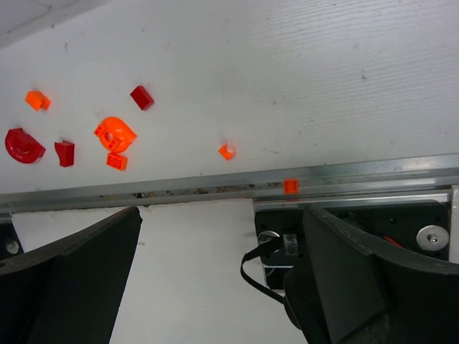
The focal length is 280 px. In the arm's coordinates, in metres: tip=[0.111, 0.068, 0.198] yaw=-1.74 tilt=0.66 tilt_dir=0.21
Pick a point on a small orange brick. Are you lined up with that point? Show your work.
Small orange brick: at (117, 161)
Spot straight below the gripper: (271, 149)
Error right in the picture ≈ -0.195 m
Error up in the picture ≈ -0.021 m
Picture right, in the arm's axes = (cos(yaw), sin(yaw)) = (cos(-1.74), sin(-1.74)) = (-0.168, -0.986)
Picture up, in the arm's axes = (-sin(yaw), cos(yaw)) = (0.986, -0.168)
Move = error right × picture right + error up × picture up = -0.195 × (-0.168, -0.986) + (-0.021) × (0.986, -0.168) = (0.012, 0.196) m
New position = tip + move = (0.111, 0.068) + (0.012, 0.196) = (0.123, 0.264) m
Distance to move = √(0.012² + 0.196²) = 0.196 m
Lined up (within 0.02 m)? 0.196 ≥ 0.02, so no
